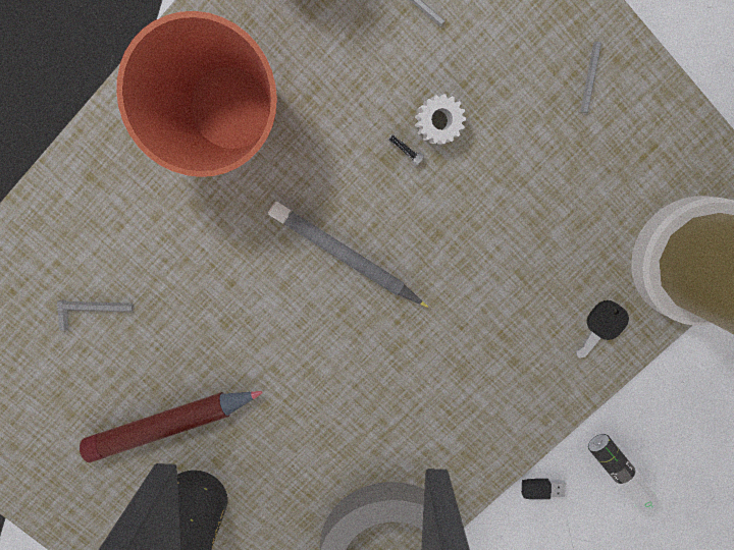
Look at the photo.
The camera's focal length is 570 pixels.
Depth estimate for the gear @ column 451, row 116, please.
=> 37.3 cm.
How far away does the pen @ column 343, row 252 sit from the point where this was shot?
=> 39.6 cm.
distance from camera to the spot at pixel column 309, row 337?
=> 42.0 cm.
